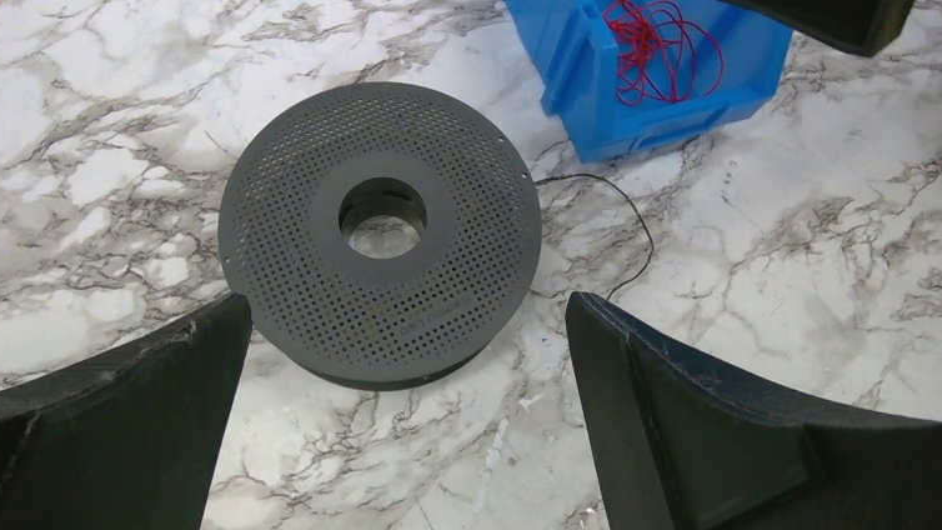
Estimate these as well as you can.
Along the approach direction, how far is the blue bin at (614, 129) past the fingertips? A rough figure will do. Close to 22 cm.
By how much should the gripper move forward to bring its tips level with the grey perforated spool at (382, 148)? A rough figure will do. About 19 cm along the axis.
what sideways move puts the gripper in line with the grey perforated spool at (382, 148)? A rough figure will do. About 3 cm to the left.
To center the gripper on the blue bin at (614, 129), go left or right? Easy: right.
